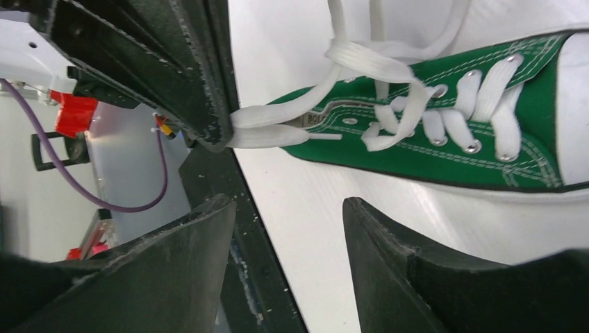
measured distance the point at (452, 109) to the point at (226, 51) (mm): 121
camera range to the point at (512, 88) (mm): 147
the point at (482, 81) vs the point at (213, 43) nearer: point at (213, 43)
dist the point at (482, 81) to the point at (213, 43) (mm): 138
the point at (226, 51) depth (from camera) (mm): 127
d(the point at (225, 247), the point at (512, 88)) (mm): 164
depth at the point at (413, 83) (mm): 155
